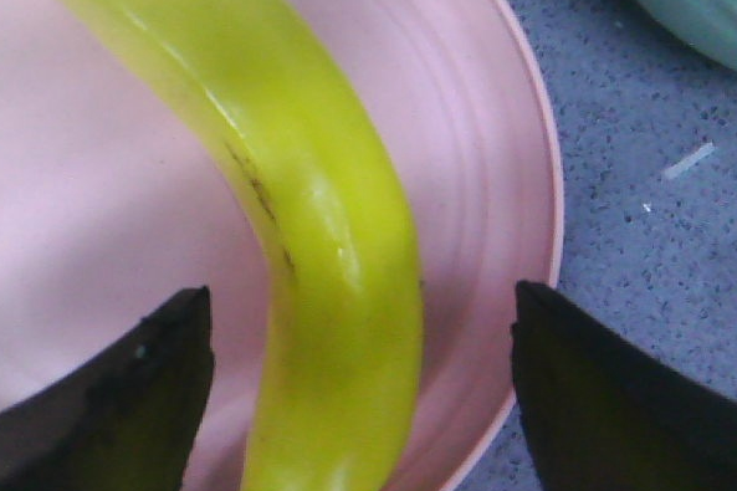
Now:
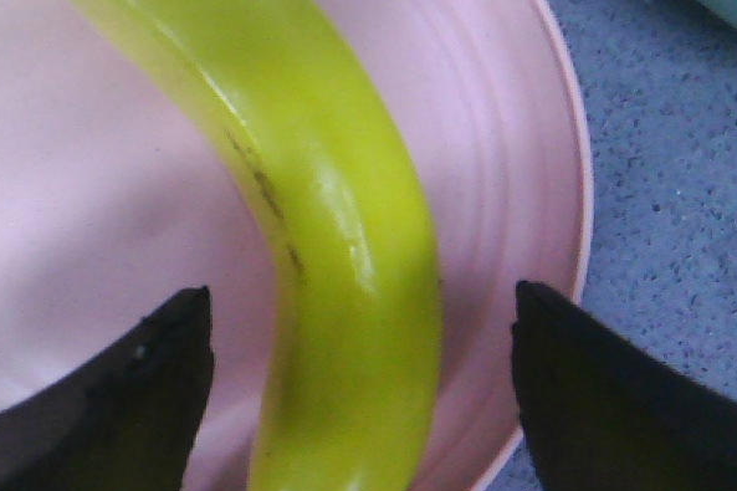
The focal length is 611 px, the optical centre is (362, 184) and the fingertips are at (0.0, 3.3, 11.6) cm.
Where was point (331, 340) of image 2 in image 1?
[321, 337]
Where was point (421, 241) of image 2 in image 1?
[404, 244]
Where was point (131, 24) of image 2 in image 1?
[141, 46]
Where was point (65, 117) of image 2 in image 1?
[77, 131]
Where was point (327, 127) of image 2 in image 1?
[318, 140]
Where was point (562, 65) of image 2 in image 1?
[534, 82]
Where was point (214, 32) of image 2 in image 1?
[216, 53]
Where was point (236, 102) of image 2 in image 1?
[235, 117]
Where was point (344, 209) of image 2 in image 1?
[333, 214]
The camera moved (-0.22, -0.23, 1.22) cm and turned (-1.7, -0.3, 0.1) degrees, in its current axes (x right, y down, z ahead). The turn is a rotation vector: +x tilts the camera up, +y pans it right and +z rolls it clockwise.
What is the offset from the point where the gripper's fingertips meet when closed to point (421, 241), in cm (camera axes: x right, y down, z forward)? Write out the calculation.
Same point in image 1: (404, 244)
Lens distortion: small
Corrected for the turn = (404, 244) rotated by (1.7, 0.3, -0.1) degrees = (407, 226)
Disparity in y = 226 - 241 = -15 px
Pixels from centre = 226 - 184 = 42 px
Depth = (focal length * move down - pixels from centre * move ahead) / disparity = (611 * (-0.23) - 42 * 1.22) / (-15) = (-140.53 - 51.24) / (-15) = -191.77 / (-15) = 12.8 cm
Right of the camera = (x - centre x) * depth / focal length = (421 - 362) * 12.8 / 611 = 1.2 cm
Down from the camera = (y - centre y) * depth / focal length = (241 - 184) * 12.8 / 611 = 1.2 cm
From the fingertips = (right, down, depth) - fingertips = (1.2, 1.2, 12.8) - (0.0, 3.3, 11.6) = (1.2, -2.1, 1.2) cm
Between the fingers? no
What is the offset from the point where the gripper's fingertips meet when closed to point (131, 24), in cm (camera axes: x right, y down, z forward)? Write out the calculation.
Same point in image 1: (141, 46)
Lens distortion: small
Corrected for the turn = (141, 46) rotated by (1.7, 0.3, -0.1) degrees = (143, 27)
Disparity in x = 143 - 131 = 12 px
Pixels from centre = 143 - 362 = -219 px
Depth = (focal length * move right - pixels from centre * move ahead) / disparity = (611 * (-0.22) - (-219) * 1.22) / 12 = (-134.42 - (-267.18)) / 12 = 132.76 / 12 = 11.1 cm
Right of the camera = (x - centre x) * depth / focal length = (131 - 362) * 11.1 / 611 = -4.2 cm
Down from the camera = (y - centre y) * depth / focal length = (24 - 184) * 11.1 / 611 = -2.9 cm
From the fingertips = (right, down, depth) - fingertips = (-4.2, -2.9, 11.1) - (0.0, 3.3, 11.6) = (-4.2, -6.2, -0.5) cm
Between the fingers? no
